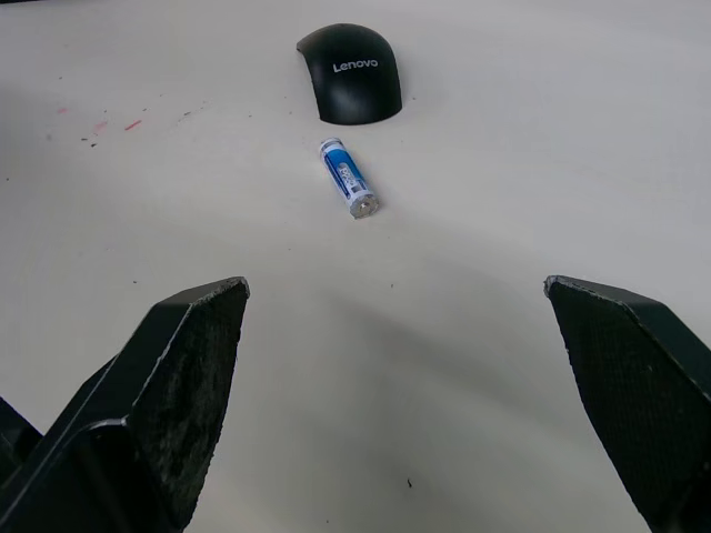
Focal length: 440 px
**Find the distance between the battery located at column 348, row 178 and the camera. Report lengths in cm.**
21 centimetres

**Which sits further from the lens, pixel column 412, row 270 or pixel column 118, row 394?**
pixel column 412, row 270

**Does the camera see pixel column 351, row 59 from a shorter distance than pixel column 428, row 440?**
no

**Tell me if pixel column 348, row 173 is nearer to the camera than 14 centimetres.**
no

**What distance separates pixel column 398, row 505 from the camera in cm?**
12 centimetres

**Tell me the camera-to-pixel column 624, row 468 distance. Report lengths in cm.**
7 centimetres

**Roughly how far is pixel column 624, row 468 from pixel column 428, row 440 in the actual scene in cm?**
6 centimetres

